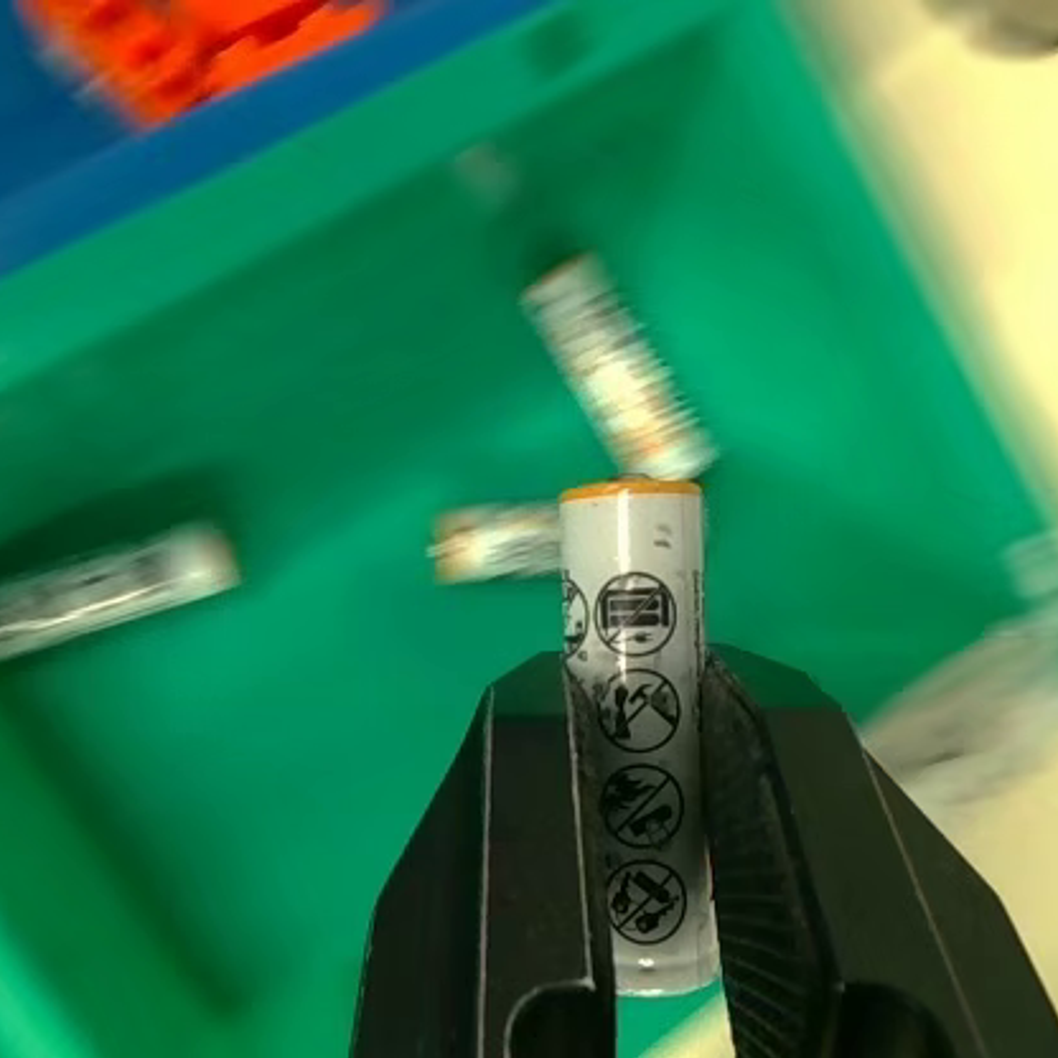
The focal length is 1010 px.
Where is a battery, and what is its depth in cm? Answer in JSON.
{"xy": [634, 532], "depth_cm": 9.1}
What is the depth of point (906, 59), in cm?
23.3
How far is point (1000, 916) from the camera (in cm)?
6.3
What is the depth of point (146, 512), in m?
0.180
